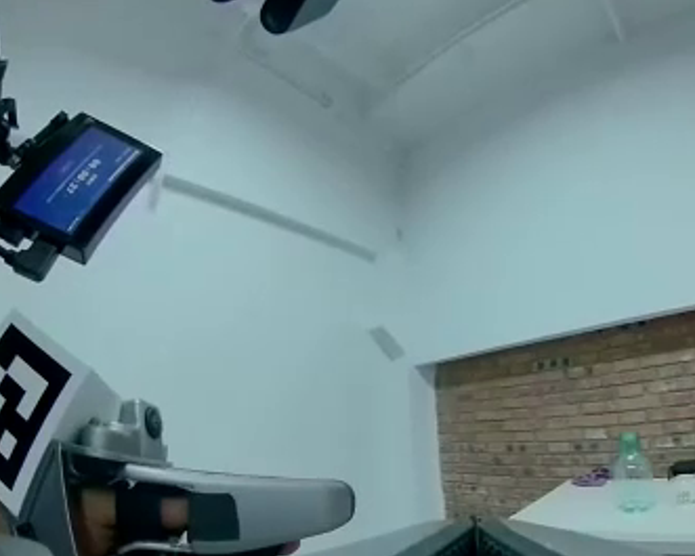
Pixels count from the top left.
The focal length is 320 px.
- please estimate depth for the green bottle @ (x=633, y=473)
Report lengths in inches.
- About 20.0 inches
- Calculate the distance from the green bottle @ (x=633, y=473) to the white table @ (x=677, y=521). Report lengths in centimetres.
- About 19.1 centimetres
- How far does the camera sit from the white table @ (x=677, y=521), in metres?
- About 0.327 metres
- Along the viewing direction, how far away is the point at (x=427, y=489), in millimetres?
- About 1521 millimetres
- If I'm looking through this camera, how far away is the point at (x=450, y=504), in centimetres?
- About 144.7 centimetres
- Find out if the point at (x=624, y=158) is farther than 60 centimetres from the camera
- Yes
